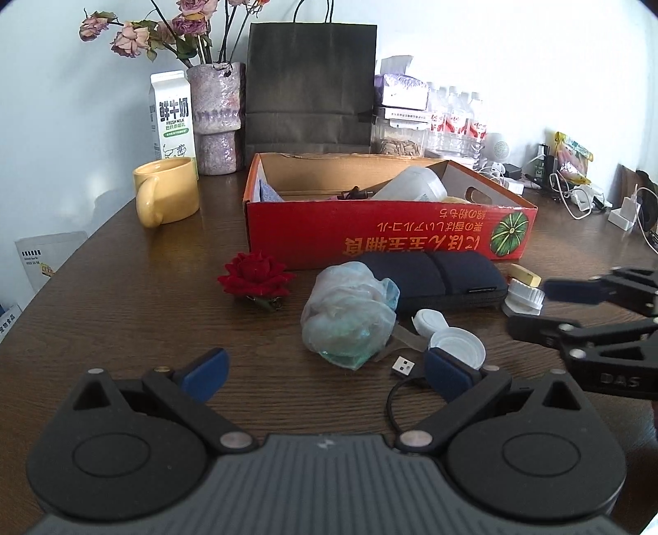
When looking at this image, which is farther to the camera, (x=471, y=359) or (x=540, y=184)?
(x=540, y=184)

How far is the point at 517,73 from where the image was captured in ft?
1.929

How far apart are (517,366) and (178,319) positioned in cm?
27.1

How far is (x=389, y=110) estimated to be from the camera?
51.4cm

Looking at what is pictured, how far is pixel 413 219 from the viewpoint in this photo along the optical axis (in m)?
0.278

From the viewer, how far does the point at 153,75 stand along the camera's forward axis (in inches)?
16.62

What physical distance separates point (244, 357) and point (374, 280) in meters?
0.102

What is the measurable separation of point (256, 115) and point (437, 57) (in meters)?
0.461

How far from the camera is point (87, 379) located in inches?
2.77

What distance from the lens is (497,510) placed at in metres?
0.035

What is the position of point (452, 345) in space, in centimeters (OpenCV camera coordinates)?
(8.2, 4.6, 18.7)

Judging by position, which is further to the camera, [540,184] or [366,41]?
[540,184]

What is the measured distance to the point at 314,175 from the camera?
46.3cm

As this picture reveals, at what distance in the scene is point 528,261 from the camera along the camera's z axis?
1.098 feet

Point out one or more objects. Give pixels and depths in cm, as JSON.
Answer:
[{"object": "black paper bag", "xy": [311, 82], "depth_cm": 51.7}, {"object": "milk carton", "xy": [171, 115], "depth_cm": 46.1}, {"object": "white flip lid", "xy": [452, 342], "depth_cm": 18.9}, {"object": "crumpled plastic bag", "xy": [348, 317], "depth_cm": 18.1}, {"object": "red cardboard box", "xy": [391, 231], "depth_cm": 28.2}, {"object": "yellow mug", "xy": [167, 191], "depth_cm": 35.6}]

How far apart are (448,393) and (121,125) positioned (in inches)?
33.73

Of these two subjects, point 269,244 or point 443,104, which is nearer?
point 269,244

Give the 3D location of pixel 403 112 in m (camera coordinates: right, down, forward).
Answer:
(0.146, -0.312, 0.519)
